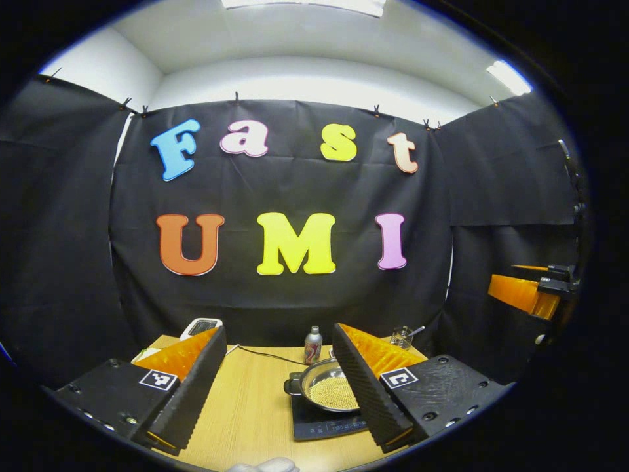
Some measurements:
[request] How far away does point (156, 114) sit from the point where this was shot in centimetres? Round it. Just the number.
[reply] 70
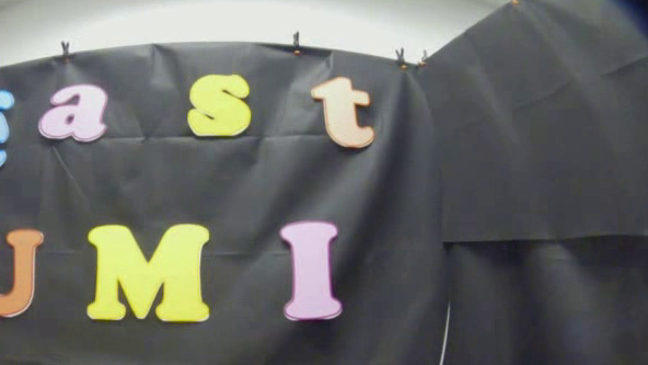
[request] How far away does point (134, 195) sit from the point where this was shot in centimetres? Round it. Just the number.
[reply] 93
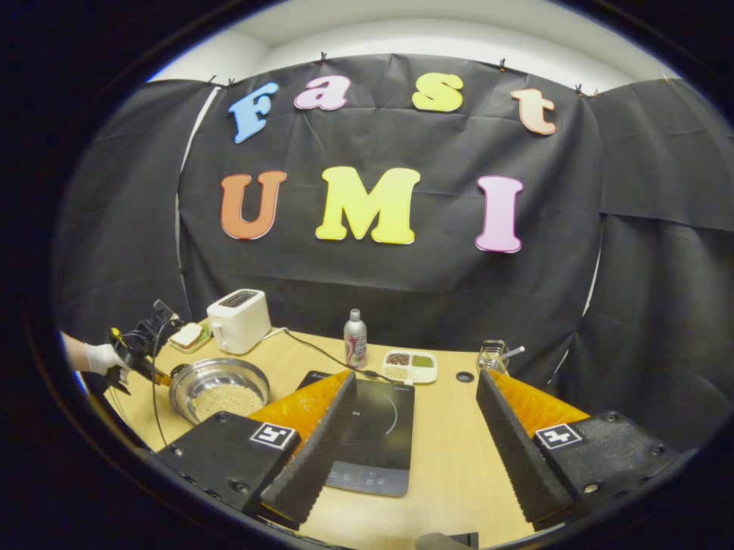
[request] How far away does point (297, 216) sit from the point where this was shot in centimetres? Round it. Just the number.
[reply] 87
